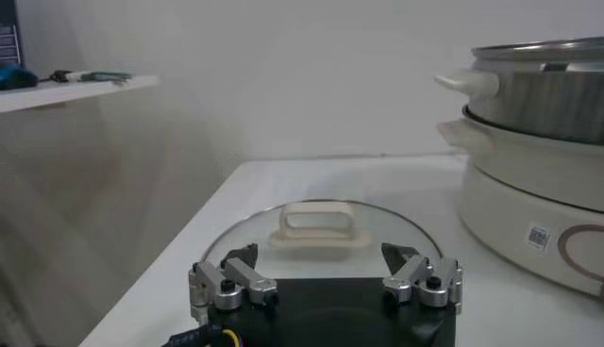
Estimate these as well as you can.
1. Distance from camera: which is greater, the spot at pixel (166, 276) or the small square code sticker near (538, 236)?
The spot at pixel (166, 276)
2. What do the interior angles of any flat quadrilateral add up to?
360 degrees
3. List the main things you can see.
glass lid, stacked cooker, white table, shelf, gripper
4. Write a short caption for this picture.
A robot gripper faces a clear lid and a stacked cooker on a white surface.
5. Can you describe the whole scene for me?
My gripper is at the bottom of the view, over a white surface where a clear round lid with a cream handle rests. On the right stands a cream-coloured cooker with a metal pot section stacked on top. A plain pale wall is behind, and a white shelf with a few small items is on the left.
